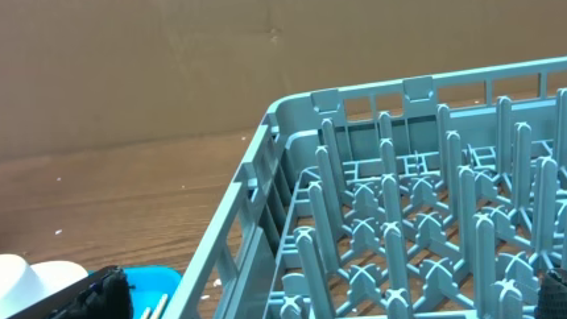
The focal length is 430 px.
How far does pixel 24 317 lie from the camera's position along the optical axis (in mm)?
76

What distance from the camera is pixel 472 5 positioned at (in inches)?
20.30

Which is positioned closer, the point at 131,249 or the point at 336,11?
the point at 131,249

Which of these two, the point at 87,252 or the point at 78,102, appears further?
the point at 78,102

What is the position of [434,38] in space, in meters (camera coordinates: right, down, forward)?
(0.202, -0.162, 0.546)

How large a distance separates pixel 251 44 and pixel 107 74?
0.754ft

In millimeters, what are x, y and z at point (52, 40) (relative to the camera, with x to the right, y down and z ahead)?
(-336, -176, 656)

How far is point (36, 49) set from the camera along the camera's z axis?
66.9 cm

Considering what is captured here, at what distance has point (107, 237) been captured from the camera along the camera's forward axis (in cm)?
49.0

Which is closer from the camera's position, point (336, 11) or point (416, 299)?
point (416, 299)

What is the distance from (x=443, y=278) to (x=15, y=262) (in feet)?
0.97

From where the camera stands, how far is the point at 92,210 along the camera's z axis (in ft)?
1.82

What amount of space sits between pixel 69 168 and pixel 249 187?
18.06 inches

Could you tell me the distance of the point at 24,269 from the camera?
313 millimetres

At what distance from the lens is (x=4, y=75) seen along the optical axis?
27.66 inches

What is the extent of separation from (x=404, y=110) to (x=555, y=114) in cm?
14.2

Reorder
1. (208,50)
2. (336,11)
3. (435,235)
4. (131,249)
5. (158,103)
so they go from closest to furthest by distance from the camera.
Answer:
(435,235) < (131,249) < (336,11) < (208,50) < (158,103)

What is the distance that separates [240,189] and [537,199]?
213 mm

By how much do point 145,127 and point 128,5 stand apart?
0.19m

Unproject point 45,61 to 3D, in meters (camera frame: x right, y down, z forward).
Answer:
(-0.355, -0.149, 0.676)

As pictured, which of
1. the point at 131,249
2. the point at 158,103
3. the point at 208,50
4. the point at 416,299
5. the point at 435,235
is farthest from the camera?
the point at 158,103

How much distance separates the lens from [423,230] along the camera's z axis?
348 mm

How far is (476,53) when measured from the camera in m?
0.54
